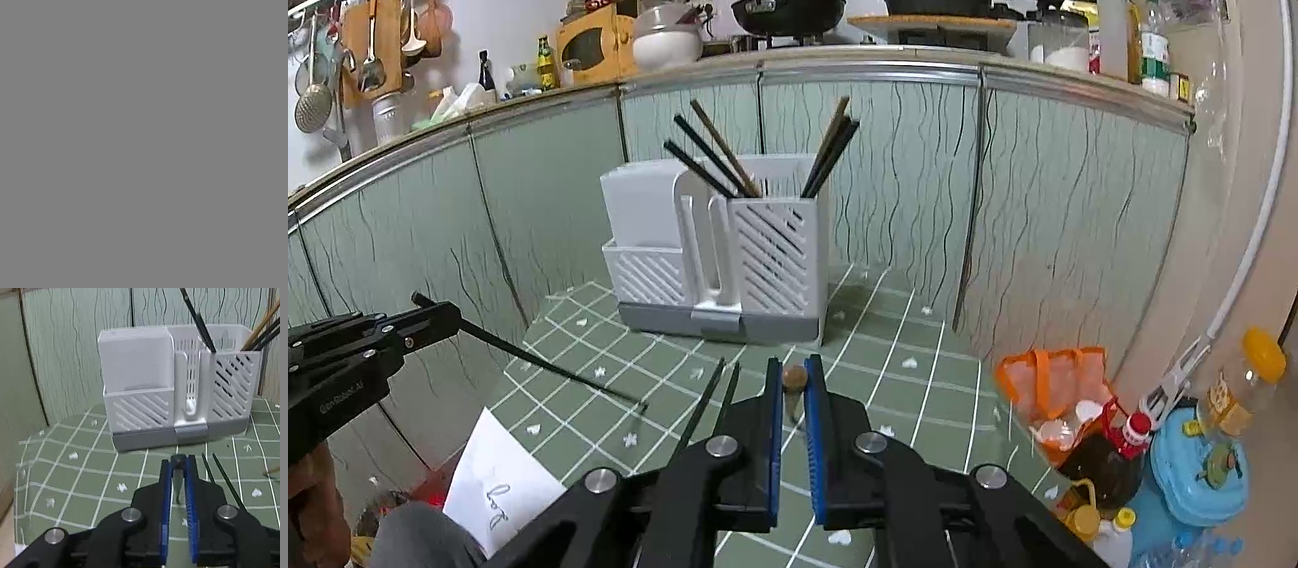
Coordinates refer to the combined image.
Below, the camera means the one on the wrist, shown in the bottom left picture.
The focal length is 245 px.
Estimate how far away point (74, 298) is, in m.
0.733
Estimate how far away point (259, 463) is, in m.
0.373
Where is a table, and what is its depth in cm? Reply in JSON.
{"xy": [80, 482], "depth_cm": 33.6}
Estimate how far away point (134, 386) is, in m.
0.364
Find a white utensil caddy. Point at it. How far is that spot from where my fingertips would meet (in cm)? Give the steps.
Where the fingertips would meet: at (174, 472), depth ≈ 13.1 cm
White utensil caddy: at (175, 386), depth ≈ 36.3 cm
Ahead = object depth - fingertip depth = 36.3 - 13.1 = 23.2 cm
Right of the fingertips ≈ 0.0 cm
Down from the fingertips ≈ -6.7 cm
Straight-line distance = sqrt(ahead^2 + right^2 + down^2) = sqrt(23.2^2 + 0.0^2 + (-6.7)^2) = 24.1 cm
